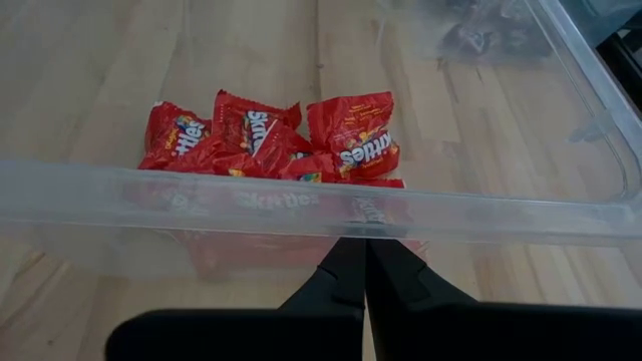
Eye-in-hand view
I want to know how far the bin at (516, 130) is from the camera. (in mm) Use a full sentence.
In this image, the depth of the bin at (516, 130) is roughly 328 millimetres.
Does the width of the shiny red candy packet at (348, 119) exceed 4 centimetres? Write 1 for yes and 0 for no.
1
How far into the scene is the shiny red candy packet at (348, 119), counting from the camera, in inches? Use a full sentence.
From where the picture was taken, the shiny red candy packet at (348, 119) is about 9.4 inches away.
